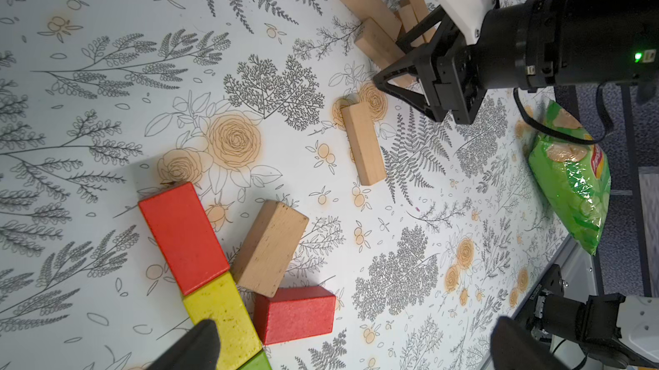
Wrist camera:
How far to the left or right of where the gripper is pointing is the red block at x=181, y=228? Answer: Left: 10.2 centimeters.
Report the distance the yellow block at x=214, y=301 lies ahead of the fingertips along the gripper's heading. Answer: 6.2 centimeters.
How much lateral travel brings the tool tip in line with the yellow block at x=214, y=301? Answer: Left: 8.6 centimeters.
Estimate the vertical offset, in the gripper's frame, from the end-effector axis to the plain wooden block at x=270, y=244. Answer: Down: 4.5 centimeters.
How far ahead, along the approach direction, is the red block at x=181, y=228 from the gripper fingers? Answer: 7.4 centimeters.
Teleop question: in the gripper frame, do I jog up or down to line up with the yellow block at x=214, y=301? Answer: Down.
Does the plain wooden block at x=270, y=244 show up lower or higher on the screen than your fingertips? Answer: Higher.
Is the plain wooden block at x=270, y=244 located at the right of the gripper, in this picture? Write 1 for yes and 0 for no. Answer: 0
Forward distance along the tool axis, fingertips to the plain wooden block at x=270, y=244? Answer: 9.5 centimeters.
